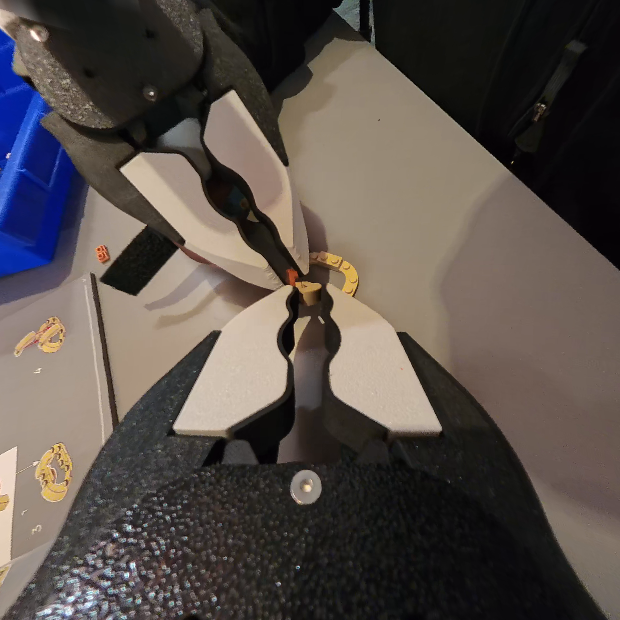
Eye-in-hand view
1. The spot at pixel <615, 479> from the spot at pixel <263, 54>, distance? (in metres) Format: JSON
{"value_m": 0.377}
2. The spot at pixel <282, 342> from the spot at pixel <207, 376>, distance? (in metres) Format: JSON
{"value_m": 0.028}
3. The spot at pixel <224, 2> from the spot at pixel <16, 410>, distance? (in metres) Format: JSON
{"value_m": 0.340}
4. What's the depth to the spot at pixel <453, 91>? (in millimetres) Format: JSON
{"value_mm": 200}
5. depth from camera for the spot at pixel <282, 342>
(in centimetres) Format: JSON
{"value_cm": 9.4}
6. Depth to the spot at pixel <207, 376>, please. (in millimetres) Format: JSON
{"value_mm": 76}
